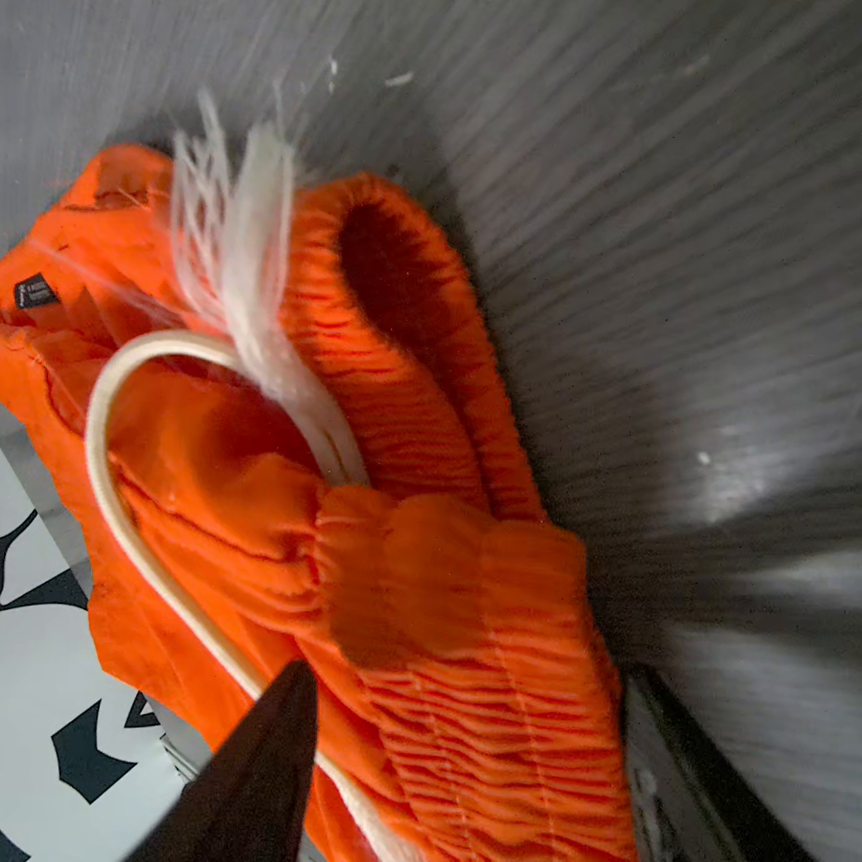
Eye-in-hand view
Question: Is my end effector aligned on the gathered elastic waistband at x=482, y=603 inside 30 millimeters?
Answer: yes

